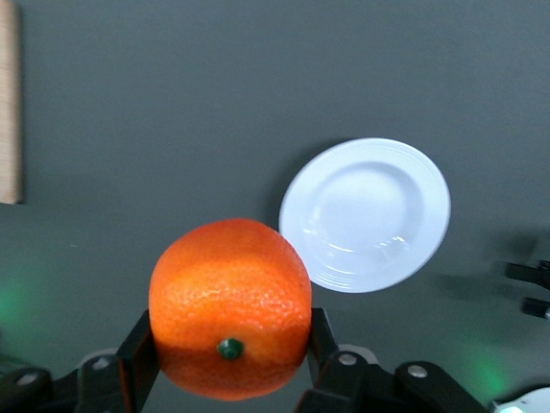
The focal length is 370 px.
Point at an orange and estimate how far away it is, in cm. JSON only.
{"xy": [231, 287], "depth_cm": 12.8}
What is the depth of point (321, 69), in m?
0.44
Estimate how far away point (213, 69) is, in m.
0.43
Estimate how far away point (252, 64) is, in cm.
43.4
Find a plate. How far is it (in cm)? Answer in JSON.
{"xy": [366, 208], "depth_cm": 50.0}
